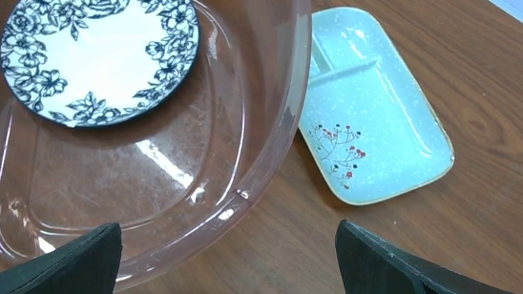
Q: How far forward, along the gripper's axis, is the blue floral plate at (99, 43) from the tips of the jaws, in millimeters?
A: 307 millimeters
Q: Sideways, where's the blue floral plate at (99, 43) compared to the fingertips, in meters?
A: left by 0.146 meters
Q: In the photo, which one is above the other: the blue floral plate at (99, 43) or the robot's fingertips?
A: the blue floral plate at (99, 43)
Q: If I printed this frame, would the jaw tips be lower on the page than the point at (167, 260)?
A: no
